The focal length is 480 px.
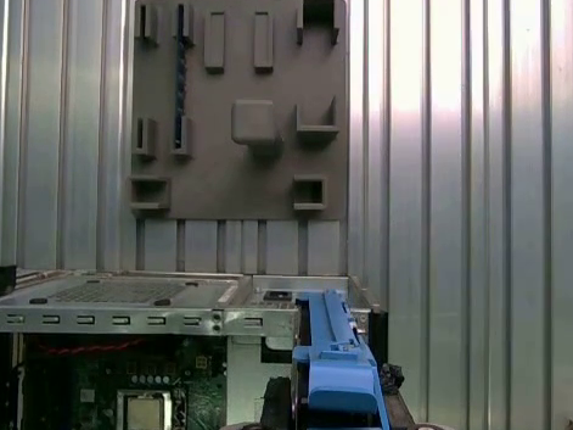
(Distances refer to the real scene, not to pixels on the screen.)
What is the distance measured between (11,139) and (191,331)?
1.022ft

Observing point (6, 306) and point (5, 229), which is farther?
point (5, 229)

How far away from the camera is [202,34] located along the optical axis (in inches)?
18.02

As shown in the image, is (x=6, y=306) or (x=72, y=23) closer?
(x=6, y=306)

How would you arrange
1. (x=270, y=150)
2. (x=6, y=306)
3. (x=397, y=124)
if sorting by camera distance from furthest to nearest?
(x=397, y=124)
(x=270, y=150)
(x=6, y=306)

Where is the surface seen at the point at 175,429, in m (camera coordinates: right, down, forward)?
(-0.102, 0.198, 0.455)

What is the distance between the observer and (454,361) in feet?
1.52

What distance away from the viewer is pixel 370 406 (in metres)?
0.12

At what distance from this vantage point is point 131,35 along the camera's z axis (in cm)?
47.2

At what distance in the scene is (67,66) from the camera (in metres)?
0.47

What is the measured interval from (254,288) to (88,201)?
18.4 centimetres

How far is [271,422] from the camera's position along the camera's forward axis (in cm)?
12.5

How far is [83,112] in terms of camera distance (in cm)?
47.4

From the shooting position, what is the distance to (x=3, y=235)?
0.48m

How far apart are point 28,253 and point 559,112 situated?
53.8 centimetres

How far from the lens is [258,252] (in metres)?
0.47

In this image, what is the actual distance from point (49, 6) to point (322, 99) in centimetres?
28.8

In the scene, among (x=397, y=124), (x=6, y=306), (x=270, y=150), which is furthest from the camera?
(x=397, y=124)

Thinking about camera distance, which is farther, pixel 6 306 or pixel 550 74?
pixel 550 74

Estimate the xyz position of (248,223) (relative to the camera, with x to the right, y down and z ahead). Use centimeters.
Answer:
(-3.6, 0.8, 46.7)

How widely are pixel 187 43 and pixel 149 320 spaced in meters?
0.27

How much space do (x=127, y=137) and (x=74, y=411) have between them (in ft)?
0.86

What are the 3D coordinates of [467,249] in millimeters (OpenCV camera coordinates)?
(176, 33, 463)
